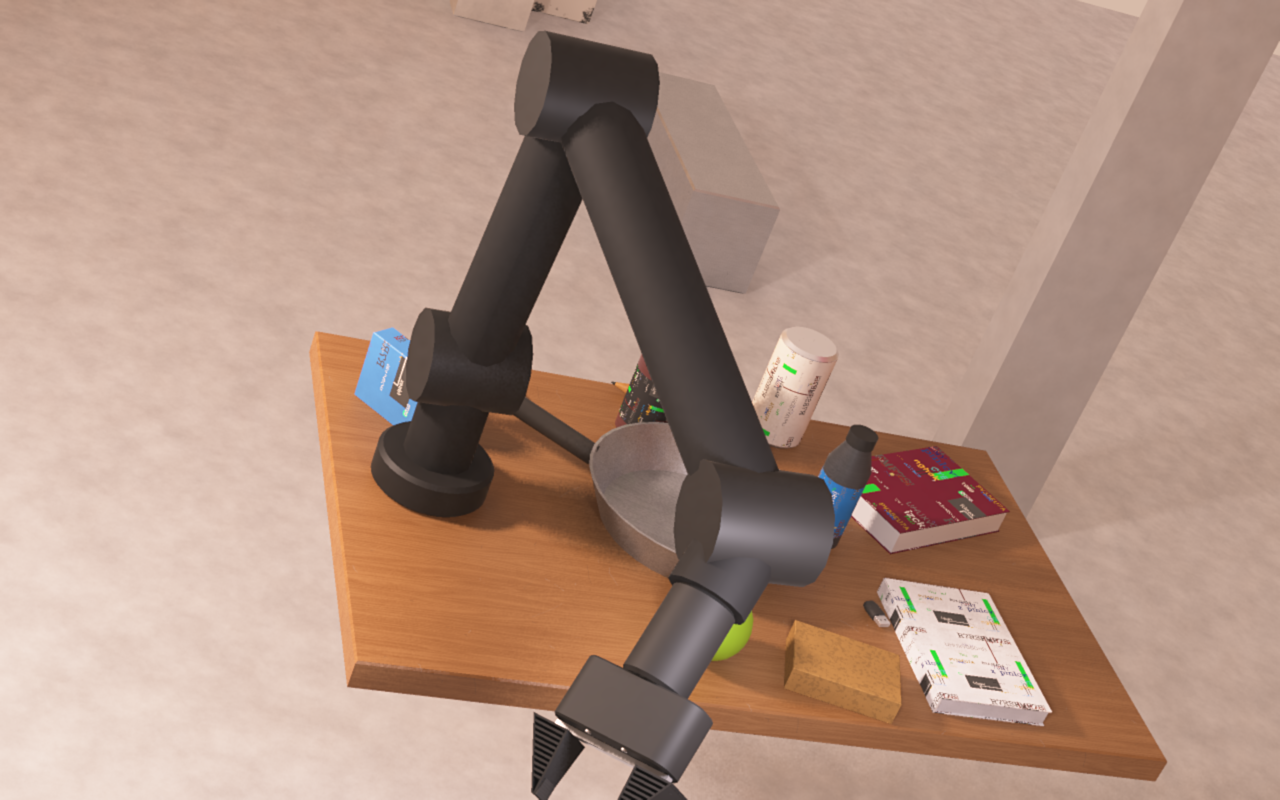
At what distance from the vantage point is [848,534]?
2051 mm

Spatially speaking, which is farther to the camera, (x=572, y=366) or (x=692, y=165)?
(x=692, y=165)

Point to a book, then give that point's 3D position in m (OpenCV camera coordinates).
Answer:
(924, 501), at (0.304, 0.108, 2.104)

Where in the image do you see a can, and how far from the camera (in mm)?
(793, 384), 2109 mm

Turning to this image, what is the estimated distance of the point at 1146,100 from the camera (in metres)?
3.043

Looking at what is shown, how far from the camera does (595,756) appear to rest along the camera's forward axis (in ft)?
8.733

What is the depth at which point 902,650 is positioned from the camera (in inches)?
74.99

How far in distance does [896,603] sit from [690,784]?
829mm

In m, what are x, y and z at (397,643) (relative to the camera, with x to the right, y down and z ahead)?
(-0.205, 0.206, 1.663)

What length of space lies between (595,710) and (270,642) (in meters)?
1.291

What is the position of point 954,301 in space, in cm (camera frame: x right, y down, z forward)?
(69.1, -21.7, 432.9)

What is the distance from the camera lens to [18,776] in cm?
229.5

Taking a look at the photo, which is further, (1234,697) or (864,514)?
(1234,697)

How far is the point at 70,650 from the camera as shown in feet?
8.196

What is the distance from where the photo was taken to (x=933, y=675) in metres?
1.853

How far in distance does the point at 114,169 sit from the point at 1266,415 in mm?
2518

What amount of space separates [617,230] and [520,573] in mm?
401

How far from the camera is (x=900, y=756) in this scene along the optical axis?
2886 mm

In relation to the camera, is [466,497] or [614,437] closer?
[466,497]
